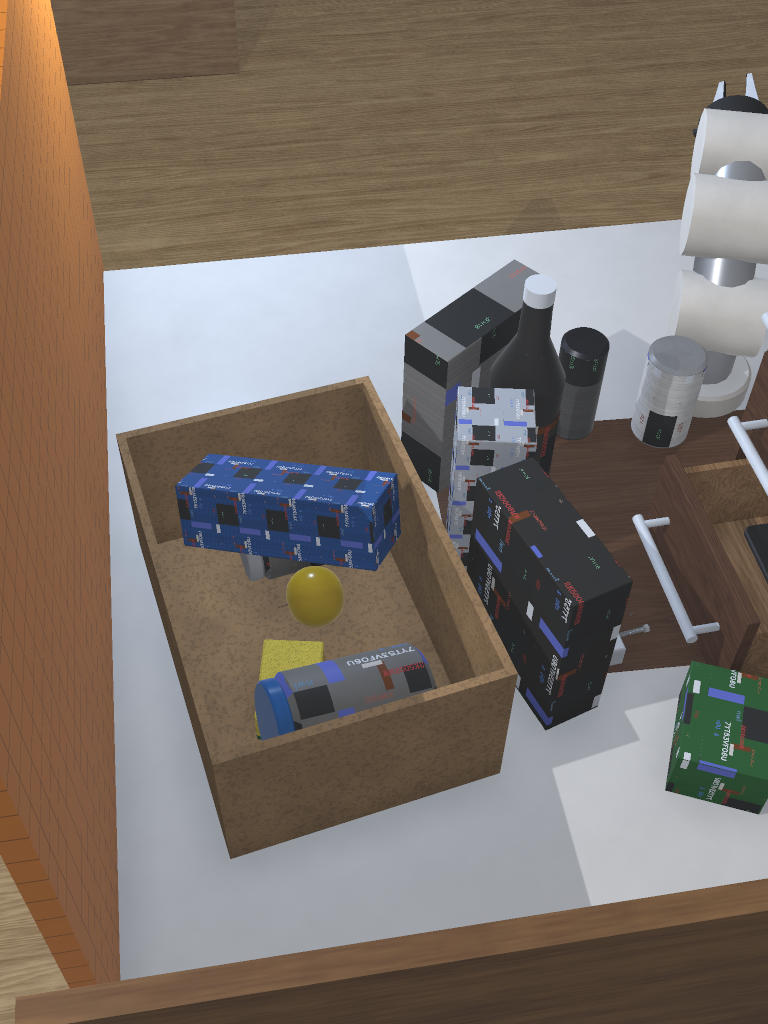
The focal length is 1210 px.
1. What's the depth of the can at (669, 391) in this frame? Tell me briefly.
Looks like 1337 mm.
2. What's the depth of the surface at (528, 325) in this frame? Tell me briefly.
Looks like 1149 mm.
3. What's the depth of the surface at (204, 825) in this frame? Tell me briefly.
Looks like 1093 mm.
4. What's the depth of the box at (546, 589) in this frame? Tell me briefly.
Looks like 1046 mm.
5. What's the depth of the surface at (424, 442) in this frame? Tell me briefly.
Looks like 1320 mm.
